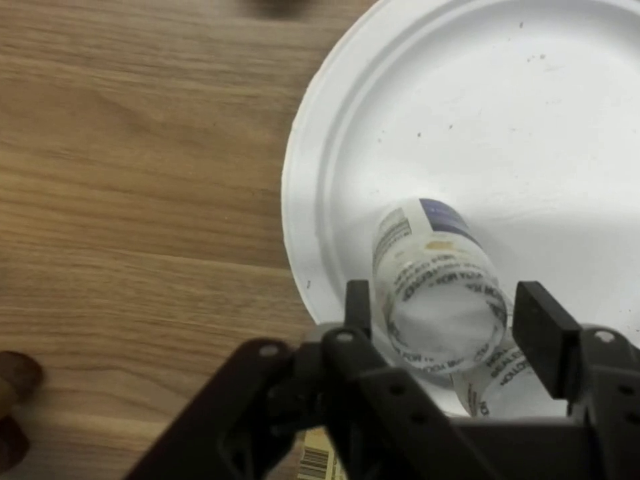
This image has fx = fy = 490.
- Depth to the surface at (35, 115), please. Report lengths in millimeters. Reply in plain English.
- The distance between the lens and the surface at (35, 115) is 242 millimeters.
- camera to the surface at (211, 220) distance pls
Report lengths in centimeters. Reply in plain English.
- From the lens, the surface at (211, 220) is about 24.8 centimeters away.
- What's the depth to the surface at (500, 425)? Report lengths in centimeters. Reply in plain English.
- The estimated depth of the surface at (500, 425) from the camera is 9.3 centimeters.
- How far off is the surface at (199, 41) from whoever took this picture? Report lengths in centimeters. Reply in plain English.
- In this image, the depth of the surface at (199, 41) is roughly 22.2 centimeters.
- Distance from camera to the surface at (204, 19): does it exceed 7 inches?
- Yes
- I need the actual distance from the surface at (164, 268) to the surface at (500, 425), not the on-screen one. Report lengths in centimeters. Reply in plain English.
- The real-world distance between the surface at (164, 268) and the surface at (500, 425) is approximately 20.4 centimeters.
